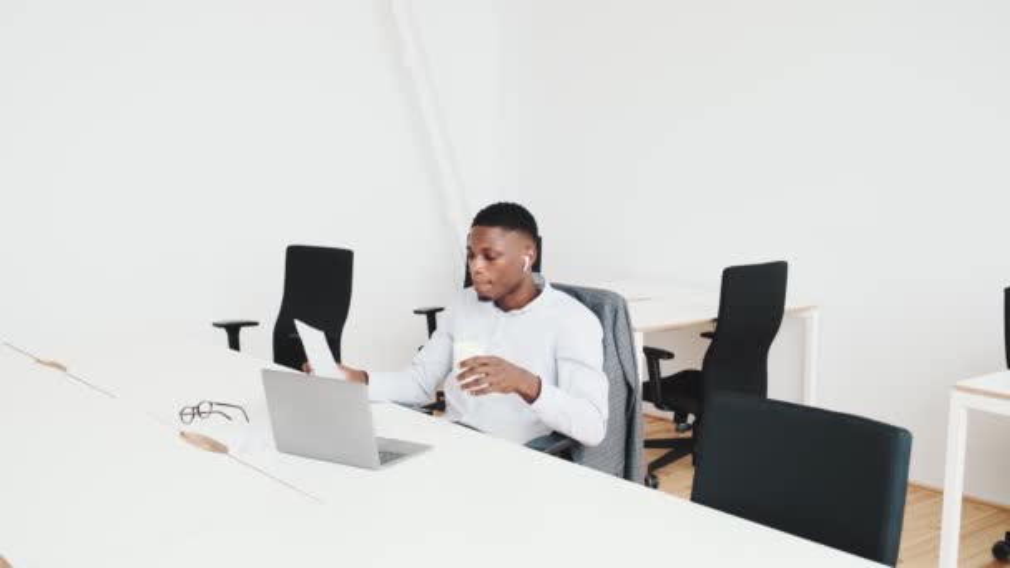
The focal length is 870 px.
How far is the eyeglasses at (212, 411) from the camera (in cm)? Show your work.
Edges: (177, 413), (247, 411)
True size ≈ 18.0 cm
Size in the image = √((247 - 177)² + (413 - 411)²) = 70 px
Distance from the camera = focal length × true size / size in the image = 870 × 18.0 / 70 = 223.7 cm
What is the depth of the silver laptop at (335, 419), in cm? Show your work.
Edges: (268, 418), (428, 446)
True size ≈ 32.7 cm
Size in the image = √((428 - 268)² + (446 - 418)²) = 162 px
Distance from the camera = focal length × true size / size in the image = 870 × 32.7 / 162 = 175.6 cm
